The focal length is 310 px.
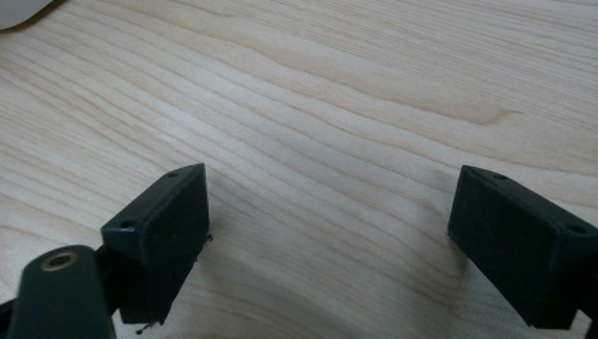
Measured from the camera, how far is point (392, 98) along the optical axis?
126mm

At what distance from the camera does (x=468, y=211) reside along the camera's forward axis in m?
0.081

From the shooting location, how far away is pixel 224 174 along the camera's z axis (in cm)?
11.0

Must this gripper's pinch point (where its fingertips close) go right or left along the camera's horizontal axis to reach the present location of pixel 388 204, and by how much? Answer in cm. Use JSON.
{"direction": "right", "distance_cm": 2.2}

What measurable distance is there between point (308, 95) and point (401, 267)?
0.074 metres

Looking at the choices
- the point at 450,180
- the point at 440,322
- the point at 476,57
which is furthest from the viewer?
the point at 476,57

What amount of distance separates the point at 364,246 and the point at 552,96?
103mm

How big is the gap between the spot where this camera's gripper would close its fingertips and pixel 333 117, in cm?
2.9

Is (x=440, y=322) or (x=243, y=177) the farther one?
(x=243, y=177)

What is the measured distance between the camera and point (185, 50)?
5.52 inches

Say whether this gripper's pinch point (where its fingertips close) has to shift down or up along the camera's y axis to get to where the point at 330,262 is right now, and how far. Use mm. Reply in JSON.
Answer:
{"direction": "down", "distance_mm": 22}

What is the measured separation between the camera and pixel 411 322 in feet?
0.288

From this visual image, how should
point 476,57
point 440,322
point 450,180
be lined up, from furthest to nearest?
point 476,57, point 450,180, point 440,322

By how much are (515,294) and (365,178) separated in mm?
54

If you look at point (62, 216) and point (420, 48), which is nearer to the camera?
point (62, 216)

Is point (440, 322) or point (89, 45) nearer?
point (440, 322)

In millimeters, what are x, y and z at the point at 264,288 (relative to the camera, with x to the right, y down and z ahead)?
(-10, 36, 93)

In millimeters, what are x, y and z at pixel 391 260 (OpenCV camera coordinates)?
(29, 29, 96)

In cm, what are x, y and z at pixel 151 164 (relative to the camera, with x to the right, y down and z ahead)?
(-5.4, -0.2, 11.3)

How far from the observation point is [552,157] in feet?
0.367

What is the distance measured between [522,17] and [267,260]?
16.6cm

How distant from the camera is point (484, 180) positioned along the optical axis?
0.077 meters

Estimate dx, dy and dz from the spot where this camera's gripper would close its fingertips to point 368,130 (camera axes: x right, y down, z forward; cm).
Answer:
(1.8, -2.1, 0.6)

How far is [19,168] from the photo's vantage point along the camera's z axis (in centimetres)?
11.2

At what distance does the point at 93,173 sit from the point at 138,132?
0.022m

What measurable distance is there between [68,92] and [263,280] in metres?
0.115

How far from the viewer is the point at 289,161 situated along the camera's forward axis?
0.369 ft
